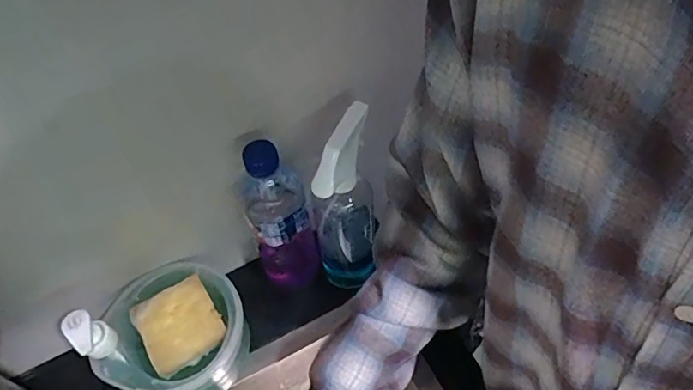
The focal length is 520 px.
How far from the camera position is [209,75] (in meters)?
0.431

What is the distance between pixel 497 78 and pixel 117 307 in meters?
0.452

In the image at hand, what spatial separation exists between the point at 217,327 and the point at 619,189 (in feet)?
1.360

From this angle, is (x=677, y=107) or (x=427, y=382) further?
(x=427, y=382)

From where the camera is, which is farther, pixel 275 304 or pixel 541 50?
pixel 275 304

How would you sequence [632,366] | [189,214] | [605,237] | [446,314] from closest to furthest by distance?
[605,237] → [632,366] → [446,314] → [189,214]

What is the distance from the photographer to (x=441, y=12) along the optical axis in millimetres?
326

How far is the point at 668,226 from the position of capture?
227mm

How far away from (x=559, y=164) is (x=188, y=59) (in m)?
0.283

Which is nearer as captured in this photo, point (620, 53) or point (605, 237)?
point (620, 53)

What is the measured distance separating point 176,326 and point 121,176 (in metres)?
0.168

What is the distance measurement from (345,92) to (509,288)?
26.5cm

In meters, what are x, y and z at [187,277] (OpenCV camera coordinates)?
(-0.174, 0.090, 0.568)

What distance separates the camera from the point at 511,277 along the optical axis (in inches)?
14.28

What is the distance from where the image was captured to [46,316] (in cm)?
53.8

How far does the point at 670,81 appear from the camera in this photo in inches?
8.11

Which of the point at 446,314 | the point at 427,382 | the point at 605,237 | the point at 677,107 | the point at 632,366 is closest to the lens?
the point at 677,107

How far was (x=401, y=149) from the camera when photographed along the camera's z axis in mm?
463

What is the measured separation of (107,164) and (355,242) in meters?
0.268

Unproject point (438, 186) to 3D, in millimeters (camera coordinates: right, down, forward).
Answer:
(76, -7, 429)

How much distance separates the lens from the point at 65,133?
0.403 m

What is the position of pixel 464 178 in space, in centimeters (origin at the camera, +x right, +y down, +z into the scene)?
(9.1, -1.3, 39.9)

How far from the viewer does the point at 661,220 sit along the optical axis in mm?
227
